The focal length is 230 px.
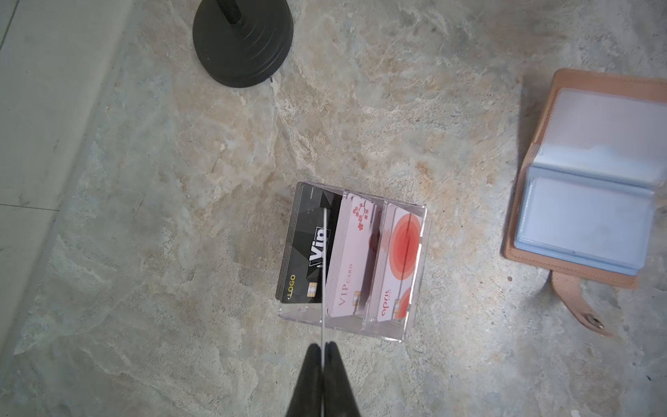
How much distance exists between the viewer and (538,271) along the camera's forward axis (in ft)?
0.690

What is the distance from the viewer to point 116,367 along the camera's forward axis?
254 mm

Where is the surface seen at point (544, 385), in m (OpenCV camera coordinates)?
(0.194, 0.136, 0.204)

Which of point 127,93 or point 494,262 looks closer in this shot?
point 494,262

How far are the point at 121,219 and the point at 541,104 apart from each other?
45.0cm

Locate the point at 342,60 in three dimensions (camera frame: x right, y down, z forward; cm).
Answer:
(2.0, -15.7, 24.6)

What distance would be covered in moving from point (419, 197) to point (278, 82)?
187 millimetres

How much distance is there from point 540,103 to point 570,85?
0.96 inches

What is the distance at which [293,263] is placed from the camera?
17.2 centimetres

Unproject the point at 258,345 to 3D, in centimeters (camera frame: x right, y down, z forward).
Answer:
(-6.6, 12.0, 23.7)

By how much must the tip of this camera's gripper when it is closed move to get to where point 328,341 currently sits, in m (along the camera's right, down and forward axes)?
(0.005, 0.062, 0.134)

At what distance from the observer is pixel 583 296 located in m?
0.204

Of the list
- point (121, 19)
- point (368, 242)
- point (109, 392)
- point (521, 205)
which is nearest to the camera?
point (368, 242)

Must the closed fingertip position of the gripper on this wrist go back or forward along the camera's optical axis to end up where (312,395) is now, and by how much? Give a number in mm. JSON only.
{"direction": "back", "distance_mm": 29}

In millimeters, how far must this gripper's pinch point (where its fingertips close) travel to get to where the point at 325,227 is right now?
90

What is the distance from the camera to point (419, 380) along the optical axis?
21.6 cm

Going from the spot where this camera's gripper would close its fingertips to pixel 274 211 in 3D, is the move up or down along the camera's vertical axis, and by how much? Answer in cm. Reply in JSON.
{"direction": "up", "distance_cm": 5.7}

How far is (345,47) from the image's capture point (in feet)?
0.810

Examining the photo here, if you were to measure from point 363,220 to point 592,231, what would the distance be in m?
0.210

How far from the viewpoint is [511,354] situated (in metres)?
0.208

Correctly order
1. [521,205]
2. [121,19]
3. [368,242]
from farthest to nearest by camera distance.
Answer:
1. [121,19]
2. [521,205]
3. [368,242]

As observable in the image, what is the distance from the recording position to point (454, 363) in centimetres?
21.4

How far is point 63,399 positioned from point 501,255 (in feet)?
1.588

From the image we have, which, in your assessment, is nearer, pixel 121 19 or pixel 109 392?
pixel 109 392

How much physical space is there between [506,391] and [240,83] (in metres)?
0.382

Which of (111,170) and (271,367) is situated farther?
(111,170)

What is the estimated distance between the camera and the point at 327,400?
6.6 cm
